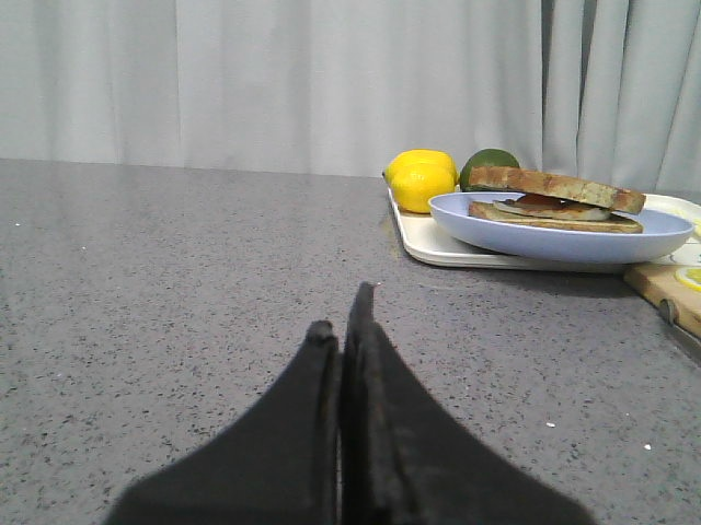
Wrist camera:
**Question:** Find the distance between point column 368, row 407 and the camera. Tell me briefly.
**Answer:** It's roughly 0.084 metres from the lens.

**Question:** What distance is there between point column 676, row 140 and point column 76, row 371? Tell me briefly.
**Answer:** Best guess: 0.826 metres.

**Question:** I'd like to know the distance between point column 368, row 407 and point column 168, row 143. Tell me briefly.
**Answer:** Around 0.745 metres, point to point.

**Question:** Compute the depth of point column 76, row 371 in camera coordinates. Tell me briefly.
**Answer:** Somewhere near 0.291 metres.

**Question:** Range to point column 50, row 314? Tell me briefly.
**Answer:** I'd estimate 0.350 metres.

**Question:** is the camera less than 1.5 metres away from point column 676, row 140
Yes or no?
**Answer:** yes

